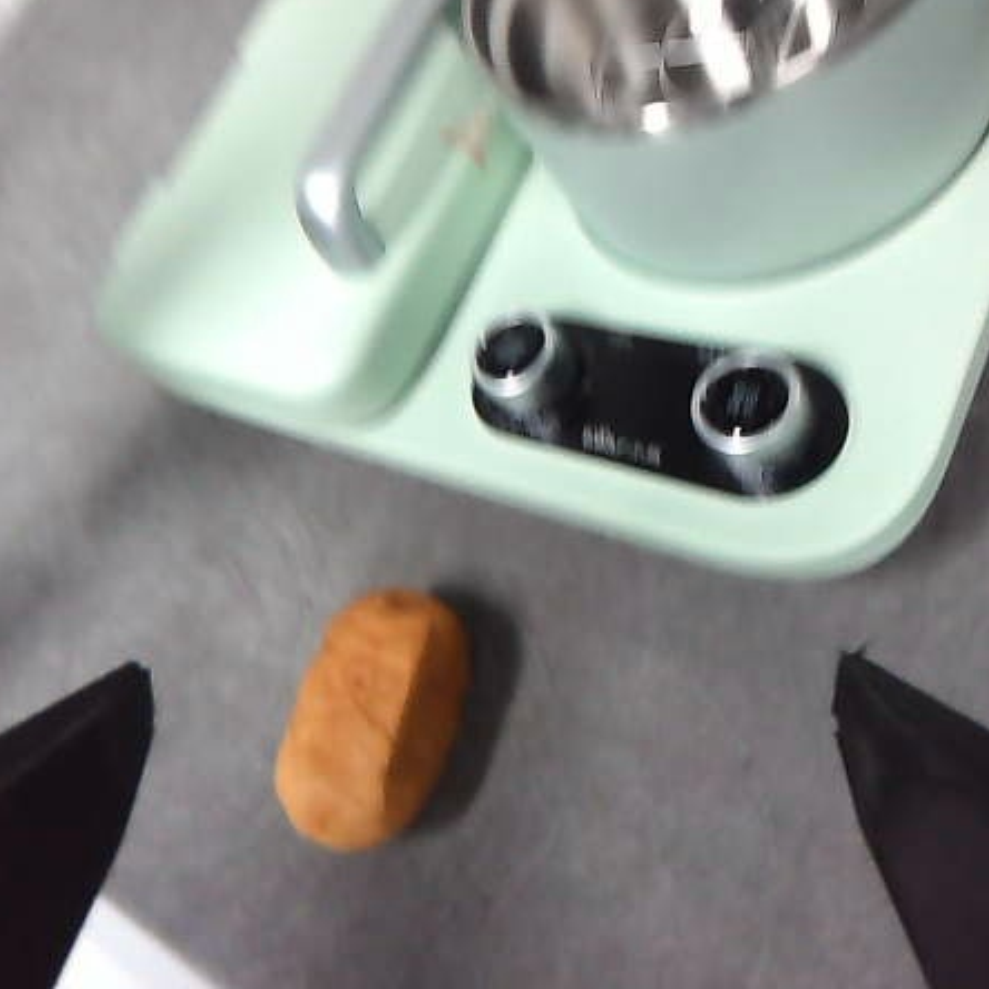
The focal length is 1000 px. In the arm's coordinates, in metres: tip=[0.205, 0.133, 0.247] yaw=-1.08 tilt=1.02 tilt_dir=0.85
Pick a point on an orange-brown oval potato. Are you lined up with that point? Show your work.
Orange-brown oval potato: pixel (373, 727)
Going straight down, the gripper lands at: (877, 916)
Gap right in the image: about -0.142 m
Gap up in the image: about 0.060 m
Image right, in the arm's axes = (cos(yaw), sin(yaw)) = (cos(-1.08), sin(-1.08)) = (0.471, -0.882)
Image up, in the arm's axes = (-sin(yaw), cos(yaw)) = (0.882, 0.471)
Move = gap right * image right + gap up * image up = -0.142 * (0.471, -0.882) + 0.060 * (0.882, 0.471) = (-0.014, 0.154) m
Goal = tip + move = (0.205, 0.133) + (-0.014, 0.154) = (0.191, 0.287) m
Distance to move = sqrt((-0.014)^2 + 0.154^2) = 0.155 m
Lined up (within 0.02 m)? 0.155 >= 0.02, so no
